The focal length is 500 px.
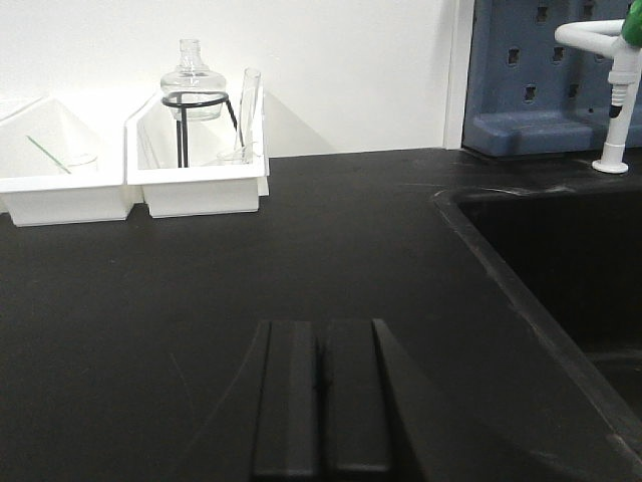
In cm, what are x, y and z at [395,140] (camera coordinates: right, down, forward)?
(12.5, -14.2, 82.6)

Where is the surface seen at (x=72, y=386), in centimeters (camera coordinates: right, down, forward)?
(-17.4, 11.3, 35.1)

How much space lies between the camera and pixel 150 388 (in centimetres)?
34.7

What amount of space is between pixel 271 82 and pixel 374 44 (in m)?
0.167

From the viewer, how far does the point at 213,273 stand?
0.486m

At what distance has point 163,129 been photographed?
684 mm

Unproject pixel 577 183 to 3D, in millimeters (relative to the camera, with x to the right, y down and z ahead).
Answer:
(346, -56, 672)

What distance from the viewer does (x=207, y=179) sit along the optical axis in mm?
568

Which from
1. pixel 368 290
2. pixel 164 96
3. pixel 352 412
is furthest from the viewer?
pixel 164 96

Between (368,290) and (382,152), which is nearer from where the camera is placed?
(368,290)

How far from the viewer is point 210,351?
0.379m

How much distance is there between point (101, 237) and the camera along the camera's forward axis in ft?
1.854

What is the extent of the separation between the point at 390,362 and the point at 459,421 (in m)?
0.021

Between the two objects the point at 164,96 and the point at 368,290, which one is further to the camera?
the point at 164,96

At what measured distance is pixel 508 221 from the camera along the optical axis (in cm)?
65.5

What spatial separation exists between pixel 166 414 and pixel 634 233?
649 mm

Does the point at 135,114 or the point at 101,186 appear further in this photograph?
the point at 135,114

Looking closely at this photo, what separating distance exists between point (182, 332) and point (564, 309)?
0.568 metres

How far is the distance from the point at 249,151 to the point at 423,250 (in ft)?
0.836

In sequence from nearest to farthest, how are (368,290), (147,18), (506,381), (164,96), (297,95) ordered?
(506,381), (368,290), (164,96), (147,18), (297,95)

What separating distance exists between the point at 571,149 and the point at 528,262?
0.643 feet

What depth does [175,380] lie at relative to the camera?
352 mm

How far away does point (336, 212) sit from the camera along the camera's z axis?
0.612 metres
